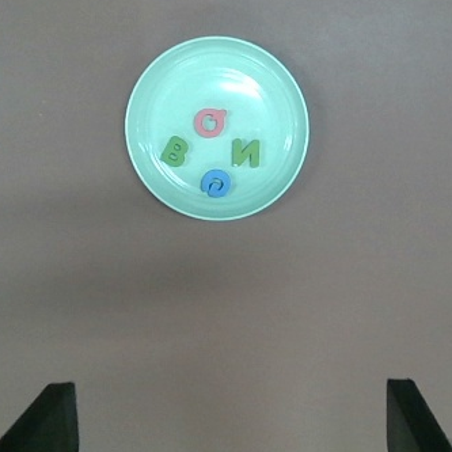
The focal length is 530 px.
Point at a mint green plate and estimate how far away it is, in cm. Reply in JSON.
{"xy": [216, 121], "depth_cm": 58.4}
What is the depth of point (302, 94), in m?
0.56
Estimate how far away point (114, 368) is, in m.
0.64
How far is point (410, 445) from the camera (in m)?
0.12
